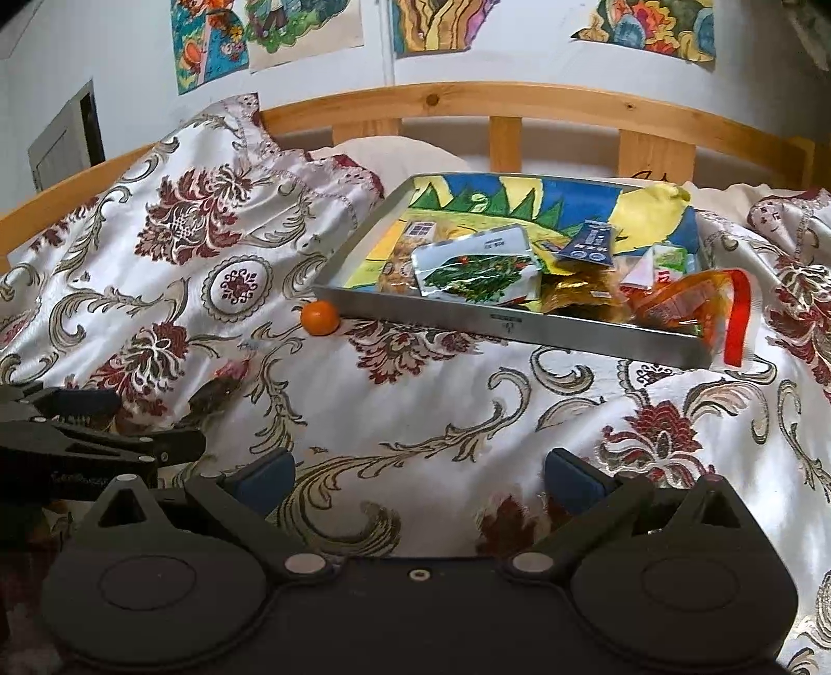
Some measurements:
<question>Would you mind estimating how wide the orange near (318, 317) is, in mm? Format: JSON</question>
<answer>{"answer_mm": 34}</answer>
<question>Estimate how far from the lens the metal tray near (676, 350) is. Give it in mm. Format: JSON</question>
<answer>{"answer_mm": 236}</answer>
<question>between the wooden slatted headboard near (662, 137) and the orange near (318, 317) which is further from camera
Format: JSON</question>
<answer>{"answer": "wooden slatted headboard"}</answer>
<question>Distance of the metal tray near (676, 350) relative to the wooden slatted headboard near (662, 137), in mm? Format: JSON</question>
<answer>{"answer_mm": 373}</answer>
